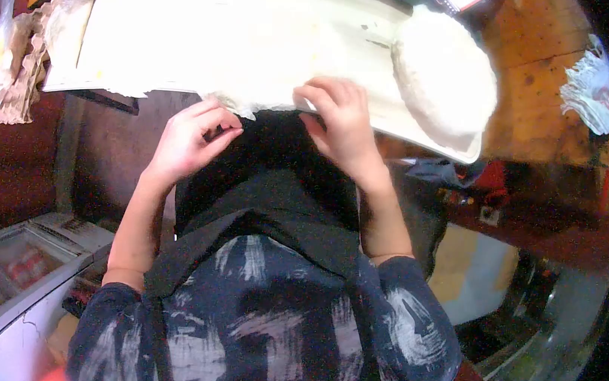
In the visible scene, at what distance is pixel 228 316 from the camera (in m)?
0.163

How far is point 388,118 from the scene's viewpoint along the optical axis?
31.2 centimetres

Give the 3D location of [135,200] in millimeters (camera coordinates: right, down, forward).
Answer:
(-214, 14, 236)

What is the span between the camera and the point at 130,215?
0.236 m

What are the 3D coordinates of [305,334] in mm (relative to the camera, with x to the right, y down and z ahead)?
(4, 121, 168)

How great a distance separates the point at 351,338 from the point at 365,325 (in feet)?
0.057

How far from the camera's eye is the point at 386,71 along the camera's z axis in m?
0.306

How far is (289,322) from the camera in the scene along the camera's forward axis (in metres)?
0.175

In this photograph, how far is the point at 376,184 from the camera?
0.941 feet

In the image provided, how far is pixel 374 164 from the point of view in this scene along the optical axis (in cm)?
27.7

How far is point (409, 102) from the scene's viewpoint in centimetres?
30.6

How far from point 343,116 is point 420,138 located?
165 millimetres

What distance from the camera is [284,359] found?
0.467 ft

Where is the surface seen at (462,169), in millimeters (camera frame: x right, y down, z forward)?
(556, -70, 666)
